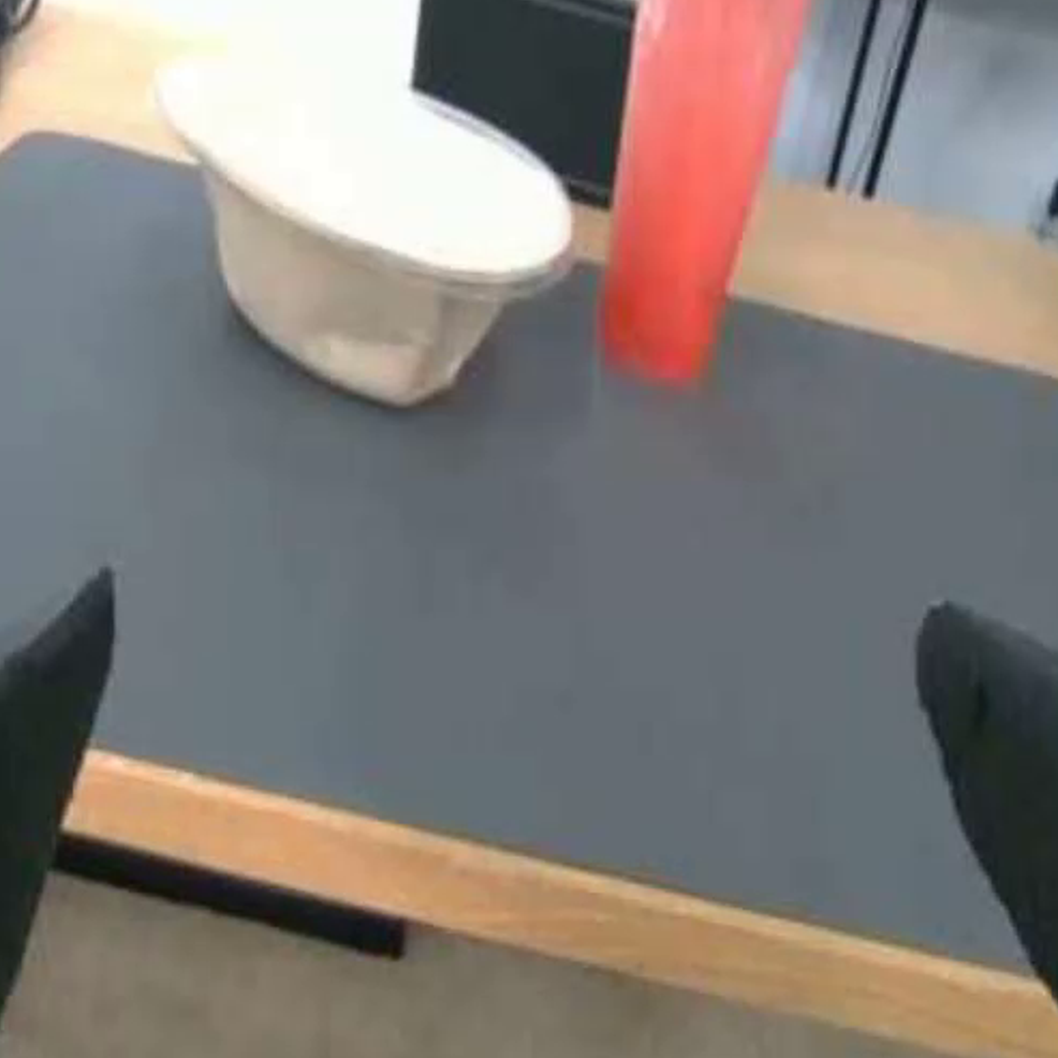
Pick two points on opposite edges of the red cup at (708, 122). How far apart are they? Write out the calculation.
Real size ~ 6.3 cm
Edge pixels: (627, 101), (770, 139)
Apparent size = sqrt((770 - 627)**2 + (139 - 101)**2) = 148 px
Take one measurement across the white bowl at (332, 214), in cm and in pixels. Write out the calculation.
Real size ~ 13.0 cm
Edge pixels: (181, 139), (507, 302)
Apparent size = sqrt((507 - 181)**2 + (302 - 139)**2) = 364 px
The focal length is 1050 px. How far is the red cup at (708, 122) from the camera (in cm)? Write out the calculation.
Distance = focal length * real size / apparent size = 1050 * 6.3 / 148 = 44.7 cm
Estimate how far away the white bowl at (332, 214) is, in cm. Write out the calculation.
Distance = focal length * real size / apparent size = 1050 * 13.0 / 364 = 37.5 cm
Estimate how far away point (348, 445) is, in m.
0.405
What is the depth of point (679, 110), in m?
0.446
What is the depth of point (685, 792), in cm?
30.6
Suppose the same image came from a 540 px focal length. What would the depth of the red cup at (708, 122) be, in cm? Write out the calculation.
Distance = focal length * real size / apparent size = 540 * 6.3 / 148 = 23.0 cm
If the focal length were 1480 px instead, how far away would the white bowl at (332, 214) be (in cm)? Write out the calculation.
Distance = focal length * real size / apparent size = 1480 * 13.0 / 364 = 52.9 cm
